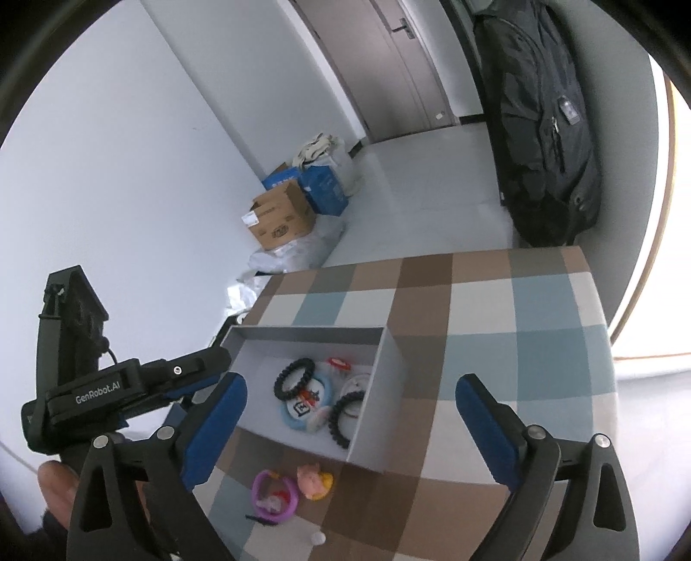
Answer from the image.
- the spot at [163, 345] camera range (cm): 85
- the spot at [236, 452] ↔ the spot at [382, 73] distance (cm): 255
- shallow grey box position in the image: [389, 358]
